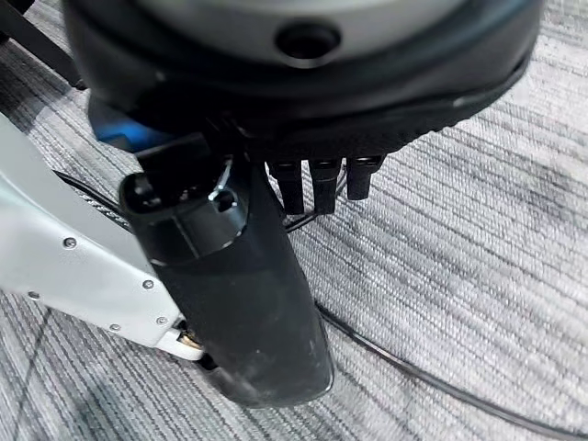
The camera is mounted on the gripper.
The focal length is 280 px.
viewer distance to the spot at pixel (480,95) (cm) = 5
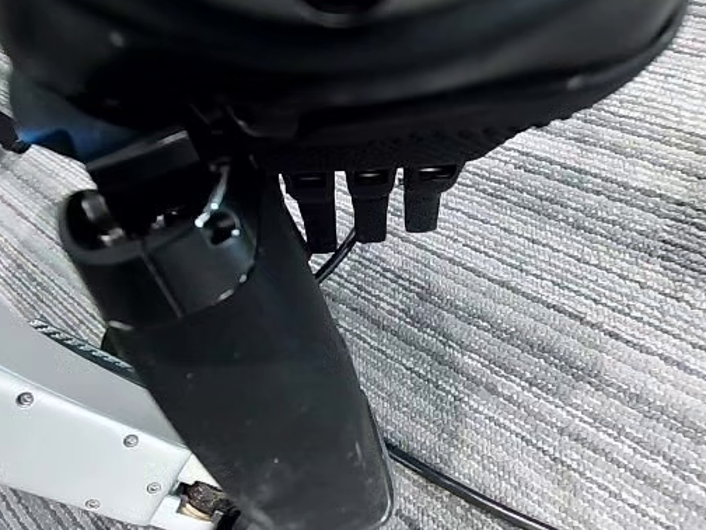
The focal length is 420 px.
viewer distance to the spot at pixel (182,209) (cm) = 6
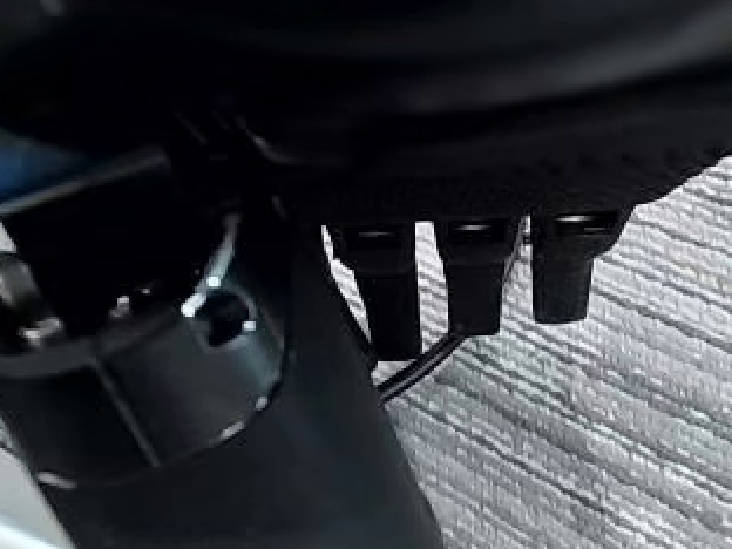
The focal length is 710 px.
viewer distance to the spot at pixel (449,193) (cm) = 7
